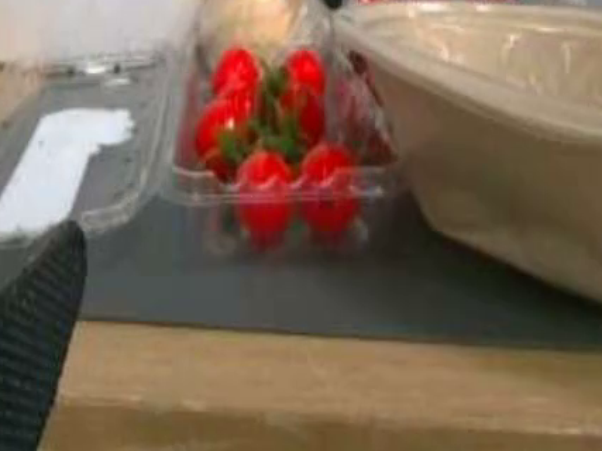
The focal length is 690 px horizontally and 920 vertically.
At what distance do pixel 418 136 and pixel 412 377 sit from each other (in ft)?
0.26

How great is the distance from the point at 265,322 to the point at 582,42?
190 millimetres

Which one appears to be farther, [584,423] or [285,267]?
[285,267]

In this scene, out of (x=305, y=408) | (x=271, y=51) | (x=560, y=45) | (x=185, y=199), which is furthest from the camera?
(x=271, y=51)

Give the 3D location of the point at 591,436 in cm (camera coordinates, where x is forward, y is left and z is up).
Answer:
(20.2, -8.5, -4.6)

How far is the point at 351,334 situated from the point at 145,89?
225mm

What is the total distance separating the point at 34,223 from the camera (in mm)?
272

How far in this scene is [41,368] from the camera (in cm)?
10.3

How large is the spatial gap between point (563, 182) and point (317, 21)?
0.25 meters

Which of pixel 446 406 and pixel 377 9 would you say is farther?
pixel 377 9

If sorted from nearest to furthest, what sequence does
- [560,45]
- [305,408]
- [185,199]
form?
[305,408] < [185,199] < [560,45]

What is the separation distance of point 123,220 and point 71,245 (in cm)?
13.9

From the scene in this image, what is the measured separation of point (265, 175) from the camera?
27.2 centimetres

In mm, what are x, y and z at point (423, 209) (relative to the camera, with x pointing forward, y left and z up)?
(292, -53, 5)

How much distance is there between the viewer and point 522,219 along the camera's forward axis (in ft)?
0.83

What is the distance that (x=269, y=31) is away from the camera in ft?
1.49

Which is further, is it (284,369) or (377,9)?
(377,9)

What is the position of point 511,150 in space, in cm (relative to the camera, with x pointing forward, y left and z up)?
(23.0, -7.1, 1.9)

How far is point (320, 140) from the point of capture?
1.117 ft

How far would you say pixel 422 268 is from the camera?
10.74 inches

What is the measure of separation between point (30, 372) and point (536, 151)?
17.2cm

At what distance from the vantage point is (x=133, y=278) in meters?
0.25

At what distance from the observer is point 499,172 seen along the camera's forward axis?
0.24m
